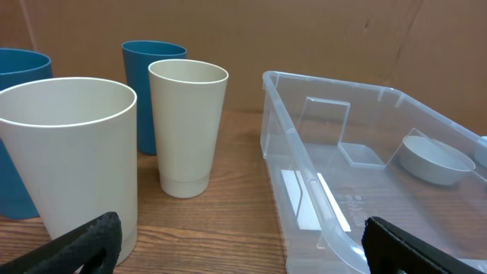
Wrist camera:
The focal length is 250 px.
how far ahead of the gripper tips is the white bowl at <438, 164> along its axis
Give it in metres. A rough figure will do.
Approx. 0.25 m.

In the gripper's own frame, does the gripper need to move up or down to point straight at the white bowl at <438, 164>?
Move down.

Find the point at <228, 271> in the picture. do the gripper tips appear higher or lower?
In the picture, the gripper tips appear higher than the point at <228, 271>.

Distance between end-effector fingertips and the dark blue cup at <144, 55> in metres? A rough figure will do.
0.29 m, roughly.

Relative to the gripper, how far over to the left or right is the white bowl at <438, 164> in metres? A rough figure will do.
Looks like 0.30 m to the right.

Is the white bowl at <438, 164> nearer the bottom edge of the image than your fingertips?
No.

